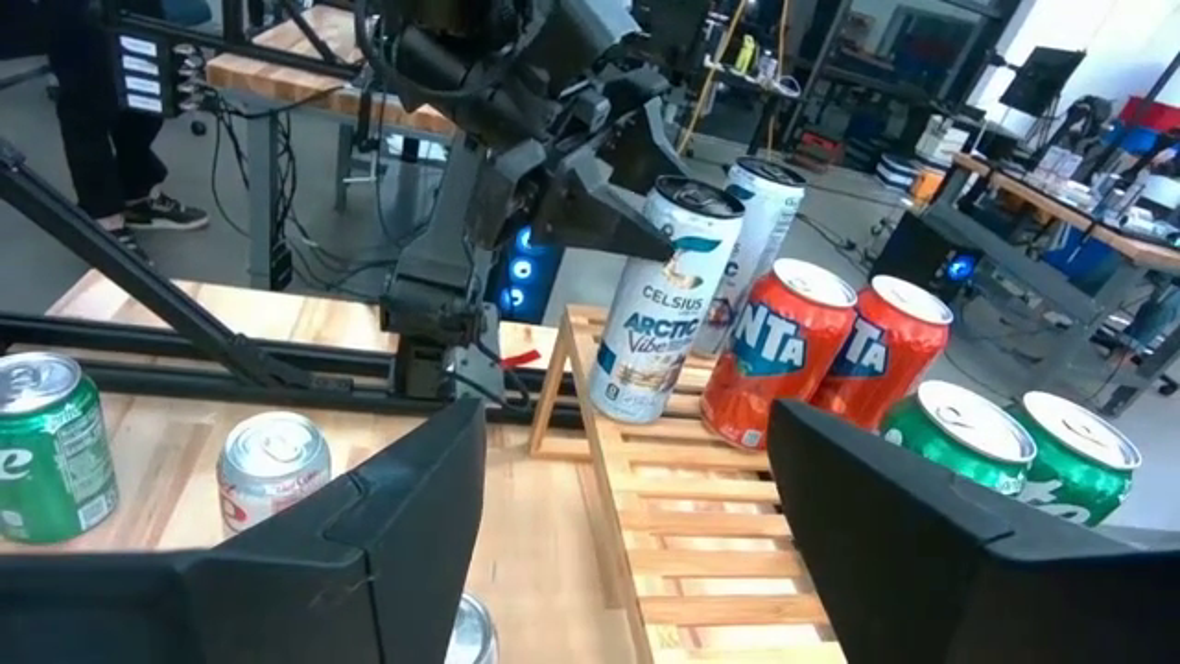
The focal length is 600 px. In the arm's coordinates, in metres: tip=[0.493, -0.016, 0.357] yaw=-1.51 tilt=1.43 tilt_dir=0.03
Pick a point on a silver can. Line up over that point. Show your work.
Silver can: pixel (277, 458)
Where the gripper would land: below the picture
Error right in the picture: about -0.150 m
Error up in the picture: about 0.193 m
Picture right, in the arm's axes = (cos(yaw), sin(yaw)) = (cos(-1.51), sin(-1.51)) = (0.061, -0.998)
Picture up, in the arm's axes = (-sin(yaw), cos(yaw)) = (0.998, 0.061)
Move = error right * picture right + error up * picture up = -0.150 * (0.061, -0.998) + 0.193 * (0.998, 0.061) = (0.183, 0.161) m
Goal = tip + move = (0.493, -0.016) + (0.183, 0.161) = (0.676, 0.145) m
Length of the move = sqrt(0.183^2 + 0.161^2) = 0.244 m
Lined up already (within 0.02 m)? 0.244 >= 0.02, so no
